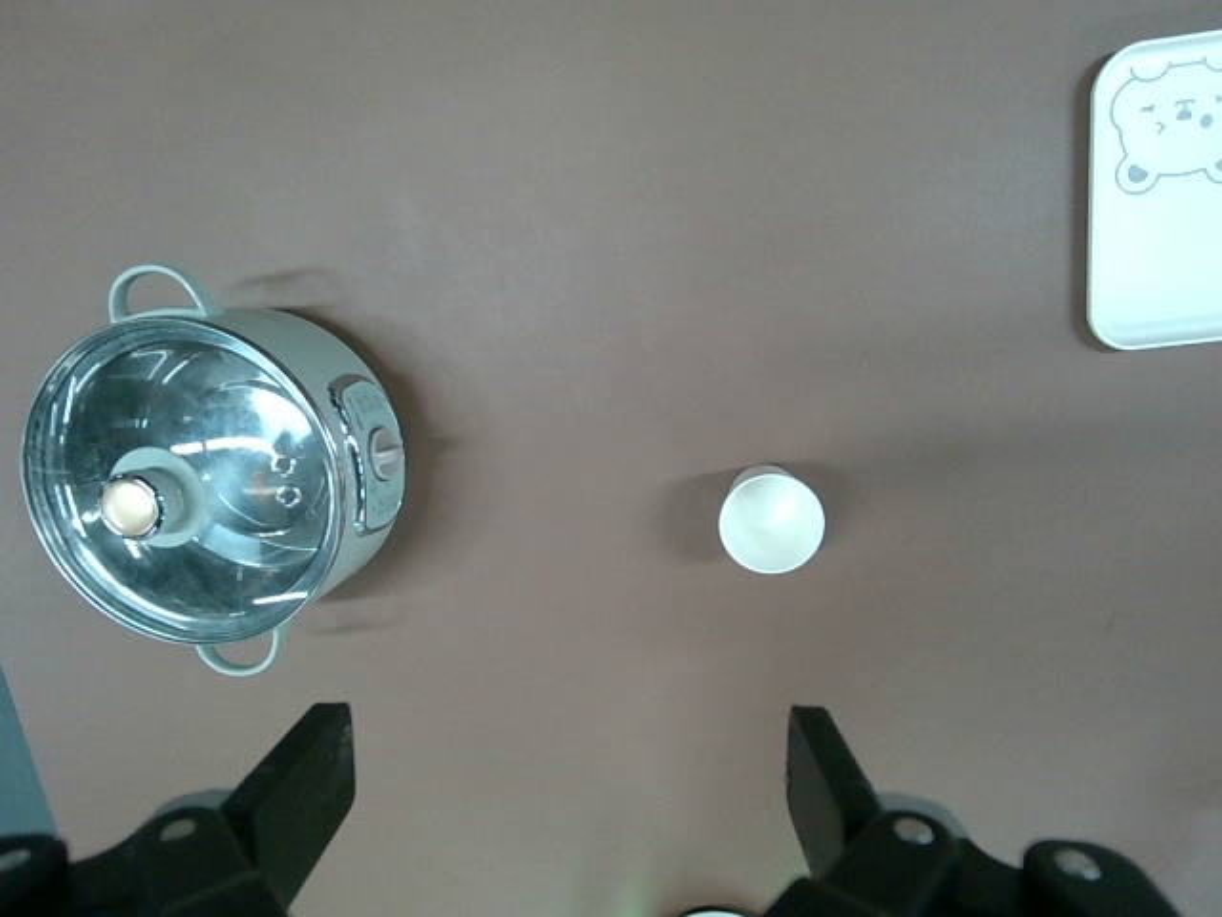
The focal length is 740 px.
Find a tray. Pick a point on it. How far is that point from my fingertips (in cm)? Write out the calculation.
Where the fingertips would meet: at (570, 746), depth ≈ 16.4 cm
Tray: at (1156, 100), depth ≈ 54.8 cm
Ahead = object depth - fingertip depth = 54.8 - 16.4 = 38.4 cm
Right of the fingertips ≈ 41.2 cm
Down from the fingertips ≈ -33.5 cm
Distance = √(ahead² + right² + down²) = √(38.4² + 41.2² + (-33.5)²) = 65.5 cm
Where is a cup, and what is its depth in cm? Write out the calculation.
Pixel: (770, 524)
Edge pixels: (725, 499), (817, 545)
Span in the image = √((817 - 725)² + (545 - 499)²) = 103 px
Real span ≈ 7.6 cm
Distance from the camera = focal length × real span / span in the image = 740 × 7.6 / 103 = 54.6 cm
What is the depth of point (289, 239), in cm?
61.1
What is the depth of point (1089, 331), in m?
0.583
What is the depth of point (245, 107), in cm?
59.2
